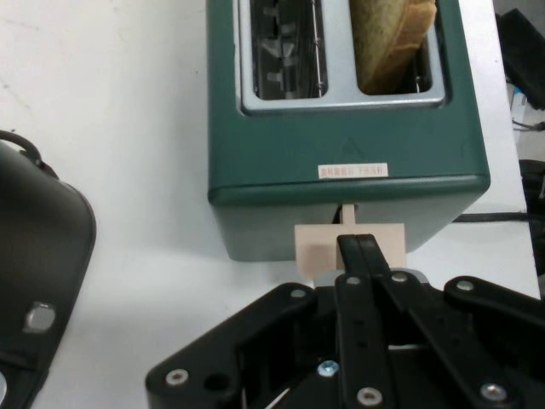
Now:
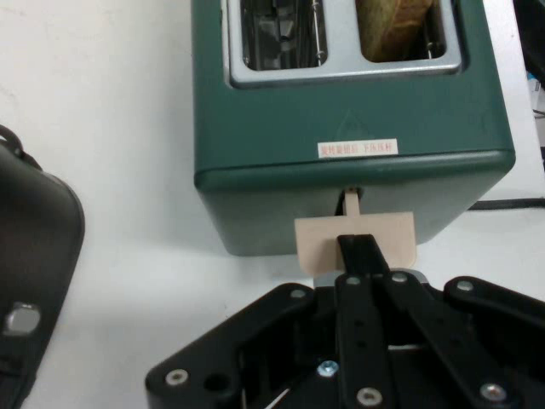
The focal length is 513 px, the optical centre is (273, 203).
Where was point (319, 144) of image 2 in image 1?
[319, 166]
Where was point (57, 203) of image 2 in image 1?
[73, 210]
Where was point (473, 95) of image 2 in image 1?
[455, 125]
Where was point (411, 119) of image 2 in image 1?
[400, 146]
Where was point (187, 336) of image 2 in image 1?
[191, 336]
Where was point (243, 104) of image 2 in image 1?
[252, 129]
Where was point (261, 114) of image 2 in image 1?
[268, 139]
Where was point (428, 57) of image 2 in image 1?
[416, 90]
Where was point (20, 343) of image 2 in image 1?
[37, 340]
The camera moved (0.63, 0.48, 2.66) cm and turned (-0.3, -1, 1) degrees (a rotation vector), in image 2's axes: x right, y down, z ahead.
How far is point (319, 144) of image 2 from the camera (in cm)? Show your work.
Match in image 1: (319, 166)
Lens distortion: small
Corrected for the turn = (319, 166) rotated by (0.3, 1, -1) degrees = (327, 162)
Parallax in y = 162 − 144 = 18 px
Pixels from centre = 162 − 203 = -41 px
Depth = (focal length × move down − pixels from centre × move ahead) / parallax = (513 × 0.48 − (-41) × 2.66) / 18 = (246.24 − (-109.06)) / 18 = 355.3 / 18 = 19.7 cm
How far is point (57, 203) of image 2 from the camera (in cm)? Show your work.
Match in image 1: (73, 210)
Lens distortion: small
Corrected for the turn = (73, 210) rotated by (0.3, 1, -1) degrees = (83, 211)
Parallax in x = 83 − 57 = 26 px
Pixels from centre = 83 − 273 = -190 px
Depth = (focal length × move right − pixels from centre × move ahead) / parallax = (513 × 0.63 − (-190) × 2.66) / 26 = (323.19 − (-505.4)) / 26 = 828.59 / 26 = 31.9 cm
